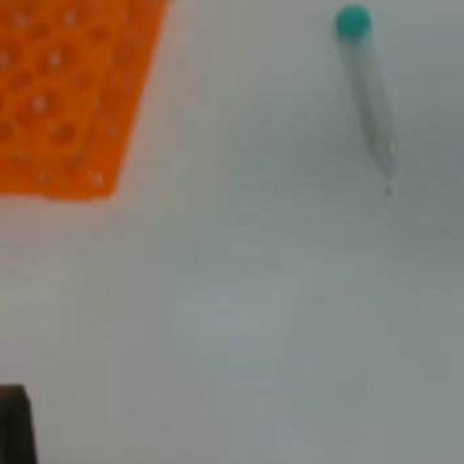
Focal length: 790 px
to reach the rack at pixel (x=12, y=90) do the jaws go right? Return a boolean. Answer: False
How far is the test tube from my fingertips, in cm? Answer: About 37.8 centimeters.
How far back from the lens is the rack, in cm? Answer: About 44.7 centimeters.
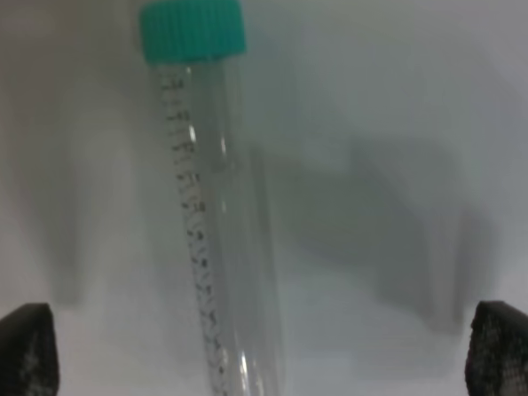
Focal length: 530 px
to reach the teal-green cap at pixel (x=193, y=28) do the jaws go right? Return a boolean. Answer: False
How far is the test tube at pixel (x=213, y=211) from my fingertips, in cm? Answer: About 3.5 centimeters.
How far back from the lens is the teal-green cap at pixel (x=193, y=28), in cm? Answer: About 11.7 centimeters.
